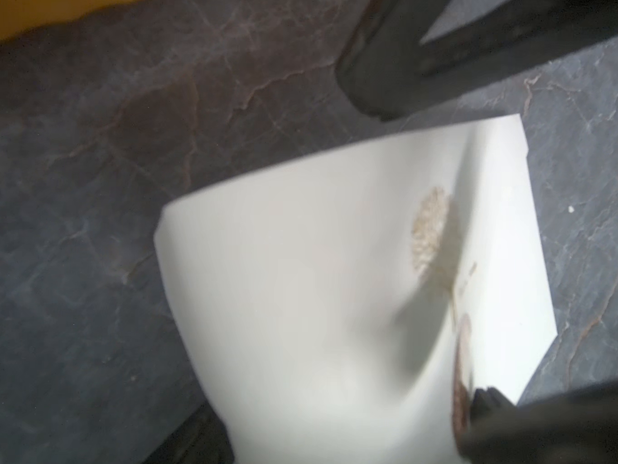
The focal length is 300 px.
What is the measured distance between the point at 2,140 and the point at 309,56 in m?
0.09

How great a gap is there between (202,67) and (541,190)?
158mm

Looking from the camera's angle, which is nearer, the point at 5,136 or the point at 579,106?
the point at 5,136

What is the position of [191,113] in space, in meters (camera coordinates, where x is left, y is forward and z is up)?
(0.034, 0.097, 0.033)

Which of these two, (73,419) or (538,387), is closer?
(73,419)

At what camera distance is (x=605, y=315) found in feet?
0.50

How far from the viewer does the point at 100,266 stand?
91 mm

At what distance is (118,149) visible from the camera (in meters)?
0.09

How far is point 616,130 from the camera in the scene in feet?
0.52

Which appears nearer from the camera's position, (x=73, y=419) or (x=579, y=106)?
(x=73, y=419)

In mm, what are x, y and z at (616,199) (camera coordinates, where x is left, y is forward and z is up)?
(-185, 157, 18)

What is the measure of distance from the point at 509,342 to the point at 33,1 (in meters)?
0.20

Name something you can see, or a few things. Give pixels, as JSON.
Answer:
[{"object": "paper", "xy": [321, 308]}]

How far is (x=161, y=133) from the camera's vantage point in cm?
9.4

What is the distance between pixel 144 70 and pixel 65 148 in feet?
0.09

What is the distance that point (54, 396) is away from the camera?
8.9cm

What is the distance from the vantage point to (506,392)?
131 mm

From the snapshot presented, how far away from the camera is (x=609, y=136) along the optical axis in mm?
156
